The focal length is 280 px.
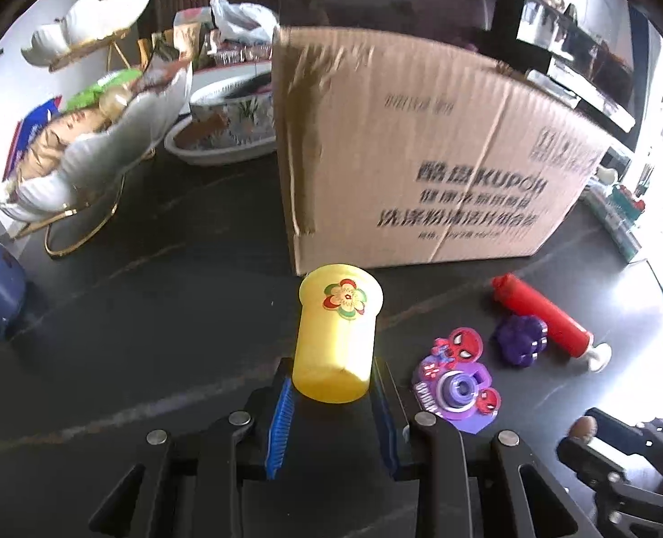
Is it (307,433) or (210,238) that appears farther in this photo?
(210,238)

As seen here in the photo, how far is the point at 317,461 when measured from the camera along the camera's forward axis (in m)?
0.126

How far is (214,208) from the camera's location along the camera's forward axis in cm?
24.7

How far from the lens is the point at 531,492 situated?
4.1cm

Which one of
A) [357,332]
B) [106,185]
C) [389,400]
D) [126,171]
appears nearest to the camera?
[389,400]

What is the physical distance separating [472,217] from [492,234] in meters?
0.034

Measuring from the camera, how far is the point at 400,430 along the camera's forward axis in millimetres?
71

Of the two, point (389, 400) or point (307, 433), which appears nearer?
point (389, 400)

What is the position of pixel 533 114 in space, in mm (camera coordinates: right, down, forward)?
(106, -86, 103)

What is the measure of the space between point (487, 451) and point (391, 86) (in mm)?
135

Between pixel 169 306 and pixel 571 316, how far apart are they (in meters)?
0.346

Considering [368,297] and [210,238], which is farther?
[210,238]

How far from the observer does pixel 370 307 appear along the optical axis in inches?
4.78

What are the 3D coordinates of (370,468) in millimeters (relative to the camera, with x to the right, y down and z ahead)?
(22, 109, 124)

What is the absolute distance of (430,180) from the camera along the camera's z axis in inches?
5.51

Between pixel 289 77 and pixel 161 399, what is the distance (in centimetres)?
18.8

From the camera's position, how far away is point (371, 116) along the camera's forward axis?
4.19 inches

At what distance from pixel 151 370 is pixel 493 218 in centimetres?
25.8

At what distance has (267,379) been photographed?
0.505 ft

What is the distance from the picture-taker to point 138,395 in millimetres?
138

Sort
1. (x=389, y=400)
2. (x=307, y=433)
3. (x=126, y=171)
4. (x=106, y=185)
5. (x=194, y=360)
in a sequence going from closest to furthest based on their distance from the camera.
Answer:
(x=389, y=400), (x=307, y=433), (x=194, y=360), (x=106, y=185), (x=126, y=171)

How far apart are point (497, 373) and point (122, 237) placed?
349 millimetres

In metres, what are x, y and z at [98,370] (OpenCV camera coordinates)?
(-0.175, 0.070, 0.144)
